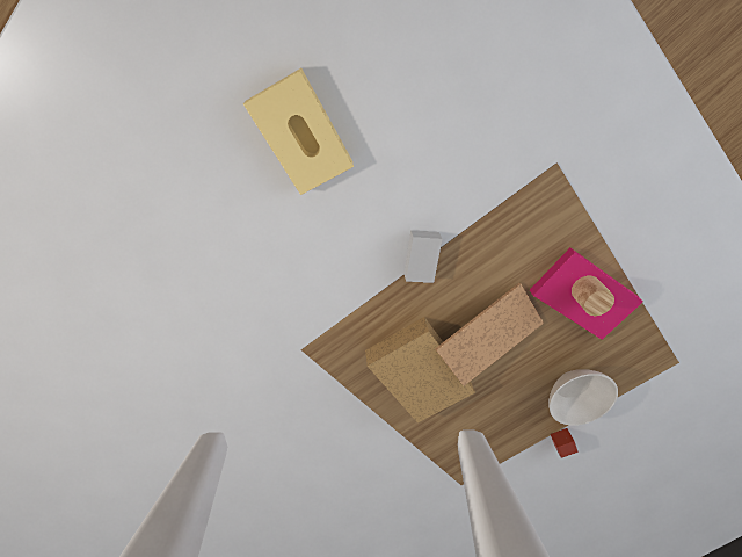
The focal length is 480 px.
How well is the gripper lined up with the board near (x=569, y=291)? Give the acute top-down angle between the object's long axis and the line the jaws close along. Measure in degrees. 36
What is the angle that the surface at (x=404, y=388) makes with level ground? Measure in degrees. 0
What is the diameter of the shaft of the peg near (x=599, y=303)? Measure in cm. 3.0
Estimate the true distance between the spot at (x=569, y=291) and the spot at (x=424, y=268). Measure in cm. 16.3
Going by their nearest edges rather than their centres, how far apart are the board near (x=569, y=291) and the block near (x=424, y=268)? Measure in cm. 11.2
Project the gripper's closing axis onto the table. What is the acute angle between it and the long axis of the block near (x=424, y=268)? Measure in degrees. 83
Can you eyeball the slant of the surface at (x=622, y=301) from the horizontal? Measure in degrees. 0
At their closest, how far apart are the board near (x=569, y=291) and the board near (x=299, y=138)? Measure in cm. 23.7
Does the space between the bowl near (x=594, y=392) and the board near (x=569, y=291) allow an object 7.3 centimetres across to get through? nope
